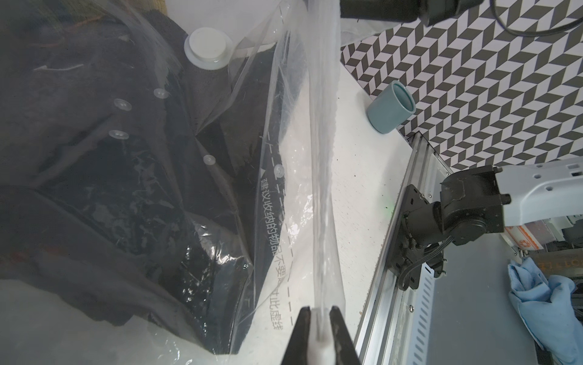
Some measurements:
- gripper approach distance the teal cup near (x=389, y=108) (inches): 14.8
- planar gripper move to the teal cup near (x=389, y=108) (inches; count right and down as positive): (7.0, -1.5)
